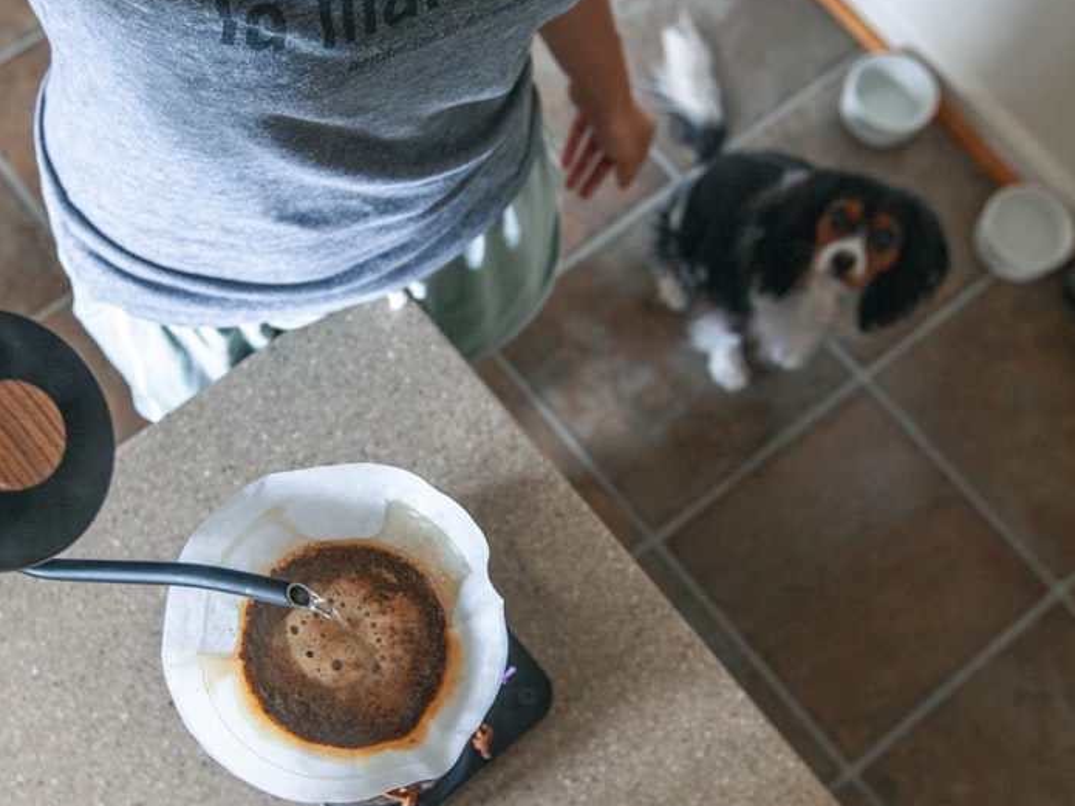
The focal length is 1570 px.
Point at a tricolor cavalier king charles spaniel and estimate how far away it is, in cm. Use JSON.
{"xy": [780, 239], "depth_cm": 142.1}
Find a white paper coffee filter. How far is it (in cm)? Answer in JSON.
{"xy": [269, 543], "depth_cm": 78.9}
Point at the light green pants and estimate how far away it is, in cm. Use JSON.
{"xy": [446, 294], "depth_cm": 103.7}
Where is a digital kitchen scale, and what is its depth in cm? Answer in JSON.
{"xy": [505, 729], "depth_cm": 80.9}
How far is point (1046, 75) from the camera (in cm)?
154.6
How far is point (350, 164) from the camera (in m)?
0.832
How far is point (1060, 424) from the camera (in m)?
1.581
